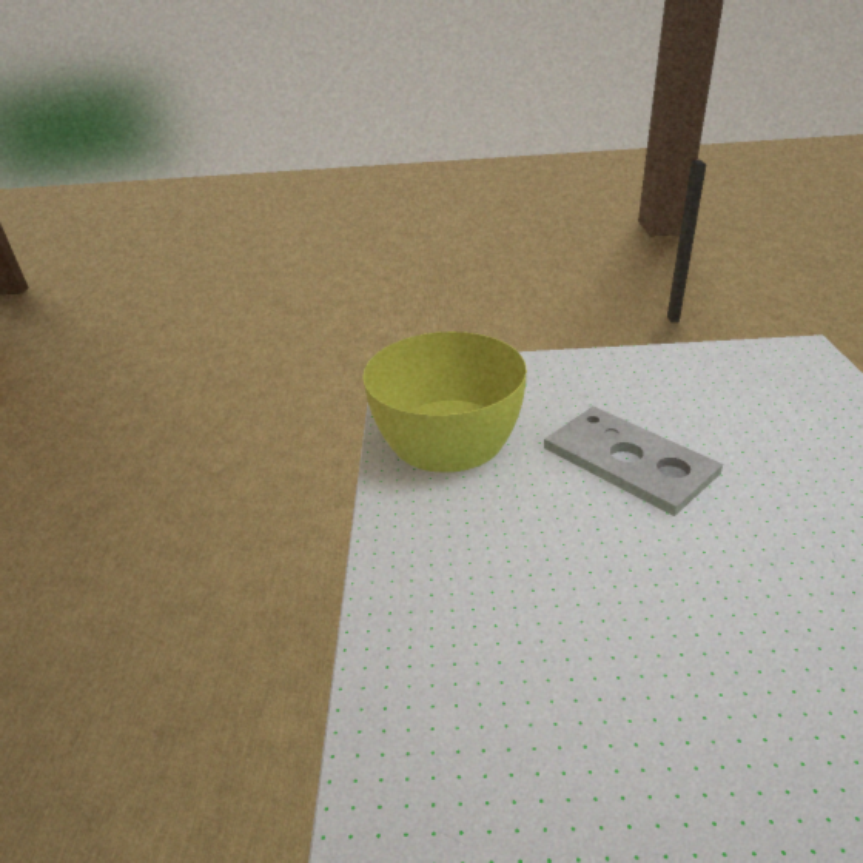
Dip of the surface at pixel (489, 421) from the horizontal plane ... 85 deg
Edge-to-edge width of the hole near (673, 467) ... 3.7 cm
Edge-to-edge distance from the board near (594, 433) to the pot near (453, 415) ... 4.0 cm
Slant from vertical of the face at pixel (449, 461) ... 22 deg
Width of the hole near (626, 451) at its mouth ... 3.9 cm
